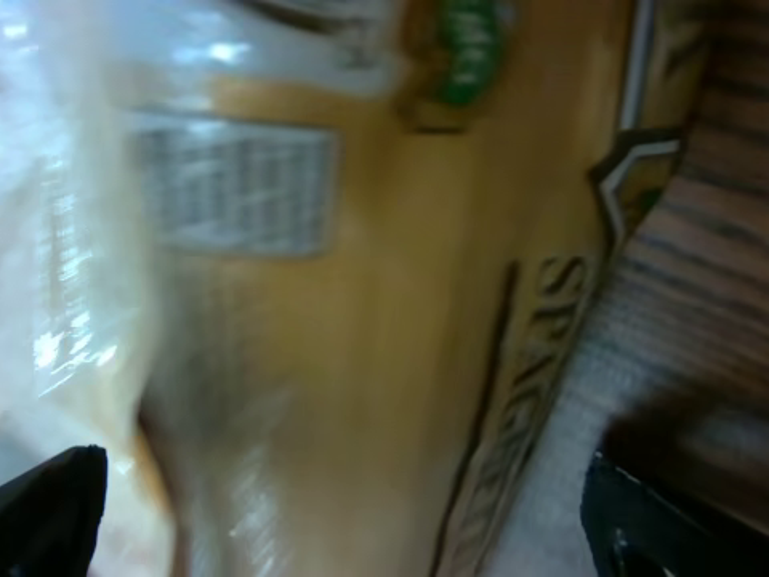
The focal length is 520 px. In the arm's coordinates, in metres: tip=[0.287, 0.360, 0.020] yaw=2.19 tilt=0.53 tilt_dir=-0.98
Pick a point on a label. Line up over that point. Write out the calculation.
Label: pixel (237, 175)
Going straight down, the gripper lands at: (408, 393)
Offset right in the picture: about 0.005 m (as if seen from straight overhead; perspective puts the point's pixel left of the landing spot)
Offset up in the picture: about 0.060 m
Picture right, in the arm's axes = (cos(yaw), sin(yaw)) = (cos(2.19), sin(2.19)) = (-0.580, 0.814)
Picture up, in the arm's axes = (-sin(yaw), cos(yaw)) = (-0.814, -0.580)
Move = offset right * picture right + offset up * picture up = 0.005 * (-0.580, 0.814) + 0.060 * (-0.814, -0.580) = (-0.052, -0.031) m
Goal = tip + move = (0.287, 0.360) + (-0.052, -0.031) = (0.235, 0.329) m
Length of the move = sqrt((-0.052)^2 + (-0.031)^2) = 0.061 m
Lined up already (within 0.02 m)? 0.061 >= 0.02, so no
